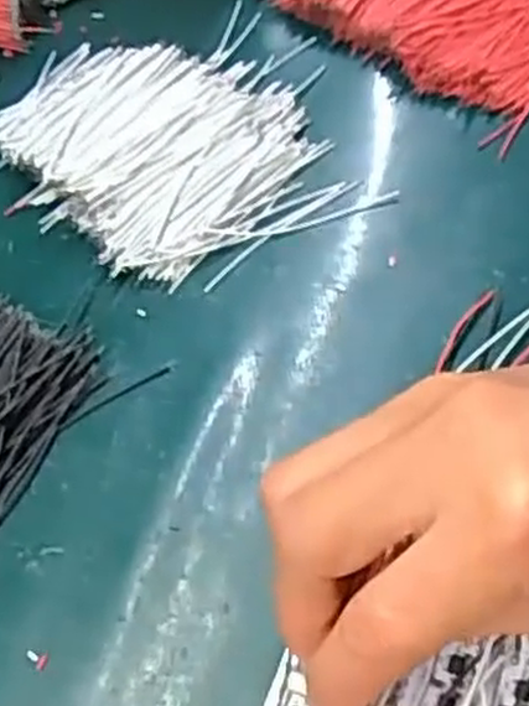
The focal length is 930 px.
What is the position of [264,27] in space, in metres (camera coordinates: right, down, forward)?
(-0.001, -0.151, 0.436)

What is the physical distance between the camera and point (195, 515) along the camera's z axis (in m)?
0.29

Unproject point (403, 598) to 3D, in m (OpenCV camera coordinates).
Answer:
(0.029, 0.052, 0.199)

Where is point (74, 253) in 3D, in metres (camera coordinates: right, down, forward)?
(-0.074, -0.039, 0.358)

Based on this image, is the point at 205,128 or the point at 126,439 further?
the point at 205,128

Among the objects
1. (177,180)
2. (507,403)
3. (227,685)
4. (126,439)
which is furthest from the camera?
(177,180)

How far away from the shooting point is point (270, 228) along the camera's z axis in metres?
0.36

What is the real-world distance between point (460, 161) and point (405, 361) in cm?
10.6

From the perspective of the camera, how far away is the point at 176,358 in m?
0.33

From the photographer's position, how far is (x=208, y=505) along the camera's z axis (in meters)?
0.29

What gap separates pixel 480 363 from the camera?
0.31 meters

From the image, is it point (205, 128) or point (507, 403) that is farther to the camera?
point (205, 128)

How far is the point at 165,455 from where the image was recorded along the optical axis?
0.30 m

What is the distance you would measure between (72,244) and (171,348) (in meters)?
0.07

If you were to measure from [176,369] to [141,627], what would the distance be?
0.304 feet

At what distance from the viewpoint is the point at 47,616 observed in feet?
0.88

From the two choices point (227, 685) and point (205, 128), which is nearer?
point (227, 685)

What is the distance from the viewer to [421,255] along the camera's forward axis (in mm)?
352

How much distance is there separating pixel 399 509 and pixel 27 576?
0.13m

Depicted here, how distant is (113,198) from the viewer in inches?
13.97

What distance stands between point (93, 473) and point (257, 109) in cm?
17.9

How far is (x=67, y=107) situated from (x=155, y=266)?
0.317 ft

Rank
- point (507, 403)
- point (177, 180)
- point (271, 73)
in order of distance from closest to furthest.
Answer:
1. point (507, 403)
2. point (177, 180)
3. point (271, 73)
